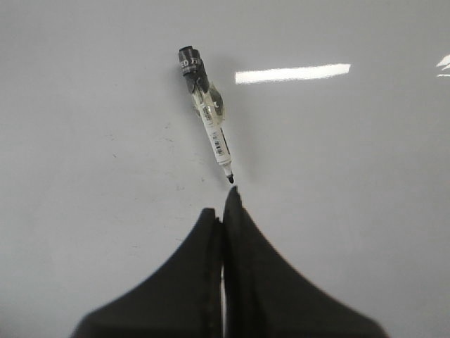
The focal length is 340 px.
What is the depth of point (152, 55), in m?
0.336
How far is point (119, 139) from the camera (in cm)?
34.9
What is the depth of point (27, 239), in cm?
36.5
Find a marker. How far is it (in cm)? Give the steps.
Position in the image: (207, 98)
Endpoints: (187, 46), (230, 163)
Size in the image = √((230 − 187)² + (163 − 46)²) = 125 px
True size ≈ 11.5 cm
Depth = focal length × true size ÷ size in the image = 340 × 11.5 ÷ 125 = 31.3 cm
